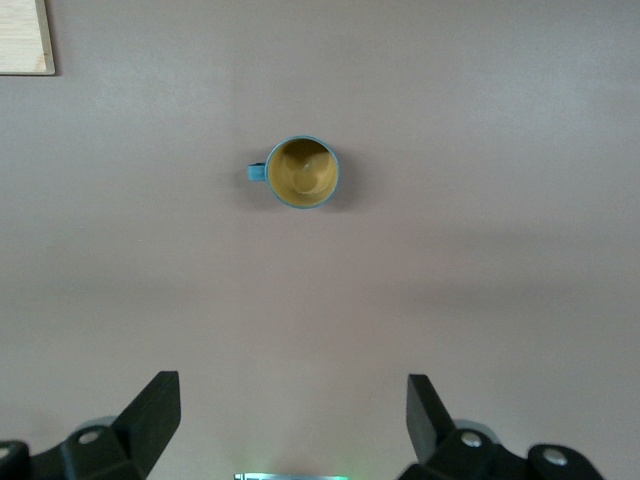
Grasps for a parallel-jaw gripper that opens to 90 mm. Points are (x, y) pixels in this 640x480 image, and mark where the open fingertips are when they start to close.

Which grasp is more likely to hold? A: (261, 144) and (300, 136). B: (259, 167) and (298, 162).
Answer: B

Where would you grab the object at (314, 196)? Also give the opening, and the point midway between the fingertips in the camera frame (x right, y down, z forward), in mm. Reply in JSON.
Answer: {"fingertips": [[282, 138], [288, 209]], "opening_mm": 90, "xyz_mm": [-47, -84, 490]}

